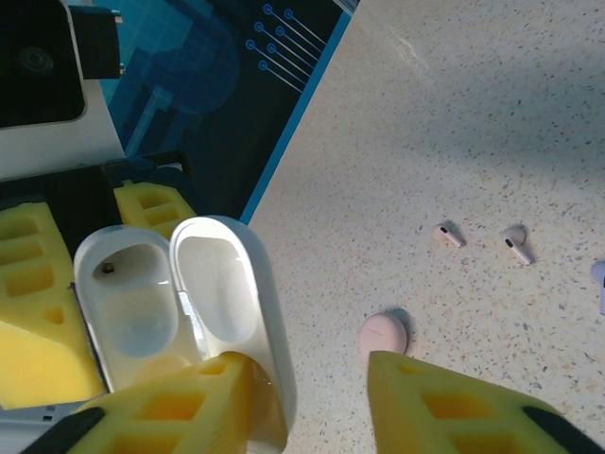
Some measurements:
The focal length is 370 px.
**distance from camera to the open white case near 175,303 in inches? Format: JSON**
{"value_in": 3.8}

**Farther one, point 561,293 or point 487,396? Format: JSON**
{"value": "point 561,293"}

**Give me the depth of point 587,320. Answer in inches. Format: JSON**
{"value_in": 9.1}

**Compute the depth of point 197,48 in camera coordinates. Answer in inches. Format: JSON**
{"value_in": 26.1}

